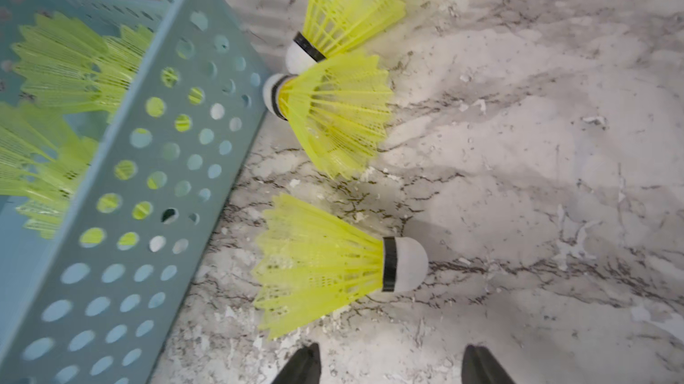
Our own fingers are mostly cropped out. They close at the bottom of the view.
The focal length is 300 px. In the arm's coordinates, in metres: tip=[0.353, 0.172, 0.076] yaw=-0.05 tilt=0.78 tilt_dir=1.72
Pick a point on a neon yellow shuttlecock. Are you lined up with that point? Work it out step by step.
Neon yellow shuttlecock: at (387, 261)
Spot straight below the gripper: (408, 338)
Error right in the image ≈ -0.005 m
Error up in the image ≈ 0.034 m
Image right, in the arm's axes = (cos(yaw), sin(yaw)) = (cos(-0.05), sin(-0.05)) = (0.999, -0.050)
Image up, in the arm's axes = (-sin(yaw), cos(yaw)) = (0.050, 0.999)
Move = error right × image right + error up × image up = -0.005 × (0.999, -0.050) + 0.034 × (0.050, 0.999) = (-0.003, 0.034) m
New position = tip + move = (0.353, 0.172) + (-0.003, 0.034) = (0.350, 0.206) m
Length of the move = √((-0.003)² + 0.034²) = 0.034 m
Lined up (within 0.02 m)? 0.034 ≥ 0.02, so no
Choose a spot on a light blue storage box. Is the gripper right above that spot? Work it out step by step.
Light blue storage box: at (62, 312)
Spot straight below the gripper: (408, 338)
Error right in the image ≈ -0.131 m
Error up in the image ≈ 0.012 m
Image right, in the arm's axes = (cos(yaw), sin(yaw)) = (cos(-0.05), sin(-0.05)) = (0.999, -0.050)
Image up, in the arm's axes = (-sin(yaw), cos(yaw)) = (0.050, 0.999)
Move = error right × image right + error up × image up = -0.131 × (0.999, -0.050) + 0.012 × (0.050, 0.999) = (-0.130, 0.019) m
New position = tip + move = (0.353, 0.172) + (-0.130, 0.019) = (0.223, 0.191) m
Length of the move = √((-0.130)² + 0.019²) = 0.131 m
Lined up (within 0.02 m)? 0.131 ≥ 0.02, so no
